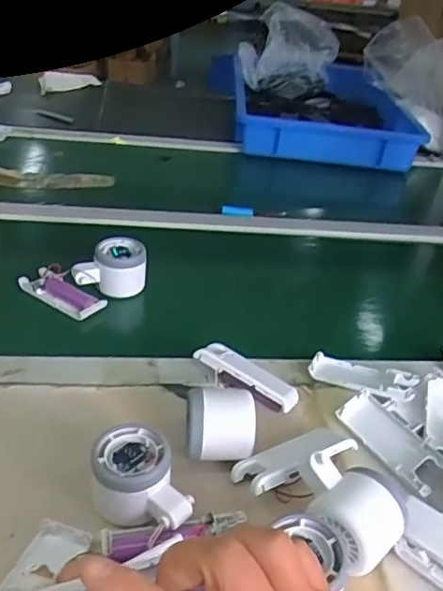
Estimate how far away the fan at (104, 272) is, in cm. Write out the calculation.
Edge pixels: (28, 294), (143, 244)
Physical span: about 14.6 cm
Apparent span = sqrt((143 - 28)^2 + (294 - 244)^2) = 125 px
Focal length: about 590 px
Depth = focal length * physical span / apparent span = 590 * 14.6 / 125 = 68.9 cm
